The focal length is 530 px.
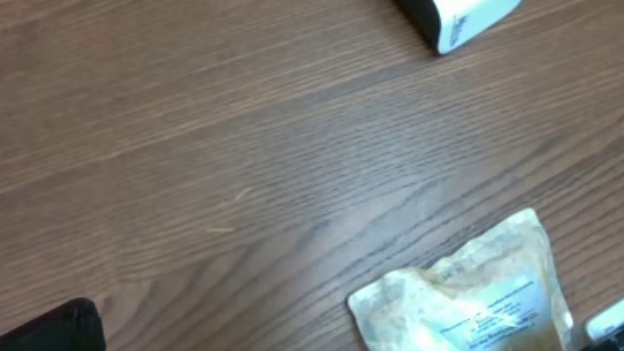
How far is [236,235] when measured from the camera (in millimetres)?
368

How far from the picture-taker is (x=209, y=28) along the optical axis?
0.403m

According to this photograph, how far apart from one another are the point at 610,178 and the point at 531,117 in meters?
0.074

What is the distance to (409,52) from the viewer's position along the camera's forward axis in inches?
15.59

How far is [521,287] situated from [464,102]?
0.458 ft

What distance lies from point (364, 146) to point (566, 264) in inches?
6.57

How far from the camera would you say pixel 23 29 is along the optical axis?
15.93 inches

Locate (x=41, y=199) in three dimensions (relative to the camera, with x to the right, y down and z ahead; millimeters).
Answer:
(-180, 16, 376)

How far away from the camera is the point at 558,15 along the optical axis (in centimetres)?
40.1

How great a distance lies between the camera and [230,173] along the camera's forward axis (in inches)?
14.86

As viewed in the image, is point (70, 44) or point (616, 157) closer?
point (616, 157)

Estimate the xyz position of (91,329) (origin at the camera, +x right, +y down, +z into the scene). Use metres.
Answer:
(-0.034, 0.024, 0.087)

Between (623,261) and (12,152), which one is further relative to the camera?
(12,152)

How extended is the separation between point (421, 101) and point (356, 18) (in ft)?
0.273

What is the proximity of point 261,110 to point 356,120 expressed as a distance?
0.070 metres

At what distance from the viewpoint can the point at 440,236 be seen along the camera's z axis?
364mm

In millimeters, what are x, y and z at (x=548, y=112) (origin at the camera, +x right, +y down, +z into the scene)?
(182, -48, 383)

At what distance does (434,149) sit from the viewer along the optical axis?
0.379 m

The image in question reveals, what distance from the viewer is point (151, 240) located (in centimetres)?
36.8

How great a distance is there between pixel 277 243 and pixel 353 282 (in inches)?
2.28

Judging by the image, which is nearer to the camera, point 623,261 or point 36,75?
point 623,261
